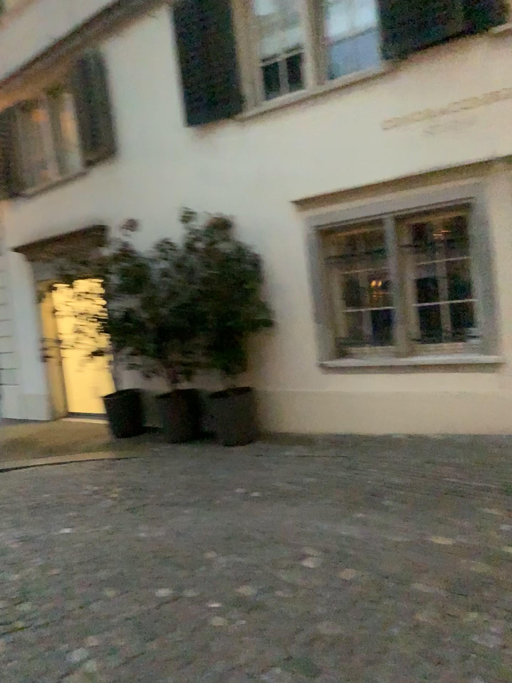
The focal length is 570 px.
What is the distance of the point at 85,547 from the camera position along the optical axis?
11.9 feet

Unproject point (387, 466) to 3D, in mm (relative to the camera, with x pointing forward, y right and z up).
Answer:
(4480, 1044, -1052)

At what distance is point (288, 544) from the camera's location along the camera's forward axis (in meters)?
3.25

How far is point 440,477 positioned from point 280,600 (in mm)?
1873

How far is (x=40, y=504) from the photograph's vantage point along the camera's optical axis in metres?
4.61

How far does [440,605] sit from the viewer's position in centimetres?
245

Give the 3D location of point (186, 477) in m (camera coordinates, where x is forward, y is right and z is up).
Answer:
(4.82, -0.58, -1.22)

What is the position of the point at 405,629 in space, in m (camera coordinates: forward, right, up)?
(2.31, 0.61, -1.21)

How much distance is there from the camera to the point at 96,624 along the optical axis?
8.71 ft

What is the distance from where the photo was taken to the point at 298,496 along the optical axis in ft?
13.2

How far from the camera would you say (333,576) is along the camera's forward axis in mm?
2822

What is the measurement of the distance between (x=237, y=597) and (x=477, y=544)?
1291 millimetres

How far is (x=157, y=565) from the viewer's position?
10.5 feet

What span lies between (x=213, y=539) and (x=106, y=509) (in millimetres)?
1185

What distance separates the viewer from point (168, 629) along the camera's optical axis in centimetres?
252
